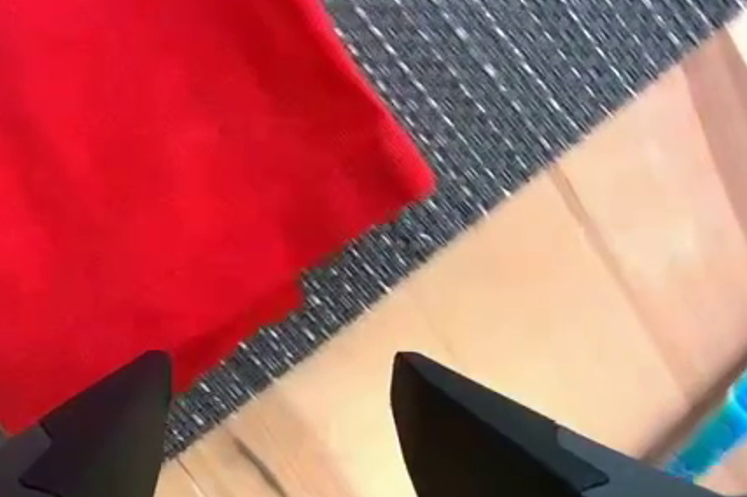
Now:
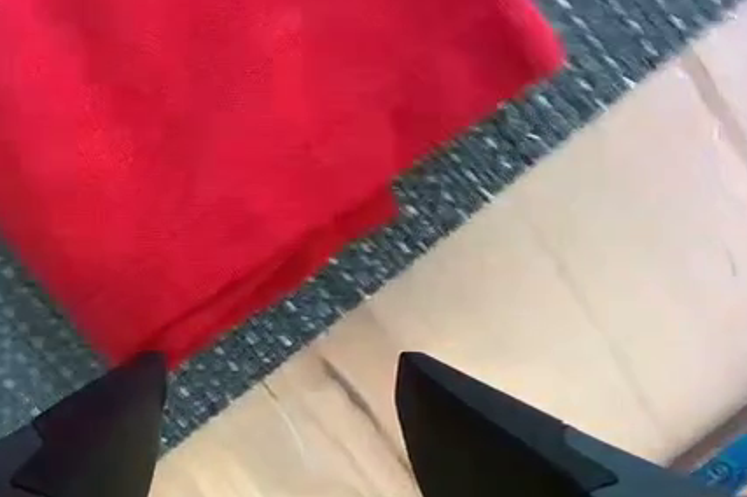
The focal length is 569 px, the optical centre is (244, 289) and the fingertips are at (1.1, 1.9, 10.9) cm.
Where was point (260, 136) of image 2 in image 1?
[172, 232]
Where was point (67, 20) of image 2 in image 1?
out of view
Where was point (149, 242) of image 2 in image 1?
[69, 326]
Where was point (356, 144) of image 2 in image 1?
[261, 243]
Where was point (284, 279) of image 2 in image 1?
[199, 359]
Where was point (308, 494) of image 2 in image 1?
out of view
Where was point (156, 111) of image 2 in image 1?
[72, 211]
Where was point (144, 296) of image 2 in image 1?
[67, 375]
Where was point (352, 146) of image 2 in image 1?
[258, 244]
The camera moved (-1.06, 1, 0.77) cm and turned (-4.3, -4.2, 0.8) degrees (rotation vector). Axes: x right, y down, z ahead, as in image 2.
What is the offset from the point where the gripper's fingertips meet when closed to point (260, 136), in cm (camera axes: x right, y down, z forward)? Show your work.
Same point in image 1: (172, 232)
Lens distortion: small
With the camera's turn undone = (172, 232) rotated by (4.3, 4.2, -0.8) degrees = (212, 190)
Shift in y = 190 − 136 = 54 px
Pixels from centre = 190 − 289 = -99 px
Depth = (focal length × move down − pixels from centre × move ahead) / shift = (569 × 1 − (-99) × 0.77) / 54 = (569 − (-76.23)) / 54 = 645.23 / 54 = 11.9 cm
Right of the camera = (x − centre x) × depth / focal length = (260 − 244) × 11.9 / 569 = 0.3 cm
Down from the camera = (y − centre y) × depth / focal length = (136 − 289) × 11.9 / 569 = -3.2 cm
From the fingertips = (right, down, depth) − fingertips = (0.3, -3.2, 11.9) − (1.1, 1.9, 10.9) = (-0.8, -5.1, 1.0) cm
If I closed now, would that point be between the fingertips? no
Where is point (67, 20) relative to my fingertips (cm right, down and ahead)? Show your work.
Same point in image 1: out of view, so can't triangulate
Estimated depth ≈ 12.0 cm
Right of the camera = (x − centre x) × depth / focal length = (67 − 244) × 12.0 / 569 = -3.7 cm
Down from the camera = (y − centre y) × depth / focal length = (20 − 289) × 12.0 / 569 = -5.7 cm
From the fingertips = (right, down, depth) − fingertips = (-3.7, -5.7, 12.0) − (1.1, 1.9, 10.9) = (-4.8, -7.6, 1.1) cm
If I closed now, would that point be between the fingertips? no
